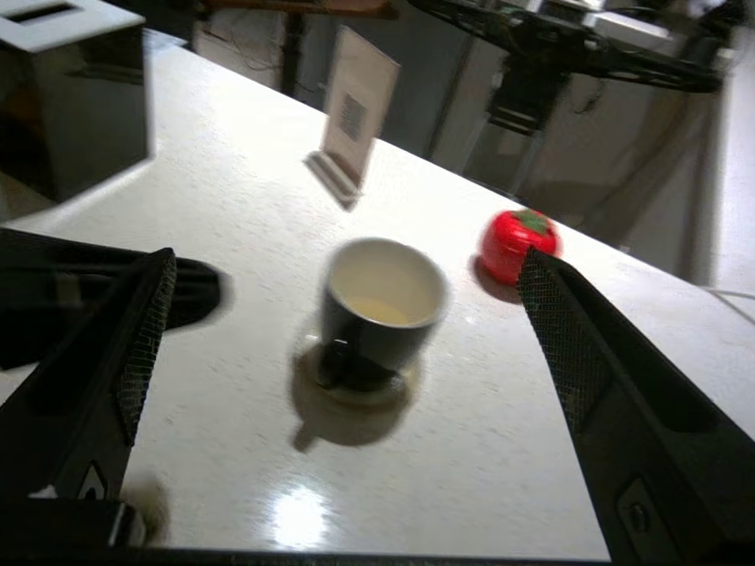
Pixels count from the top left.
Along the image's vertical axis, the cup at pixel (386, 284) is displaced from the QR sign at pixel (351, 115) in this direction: down.
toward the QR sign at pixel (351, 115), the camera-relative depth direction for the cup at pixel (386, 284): farther
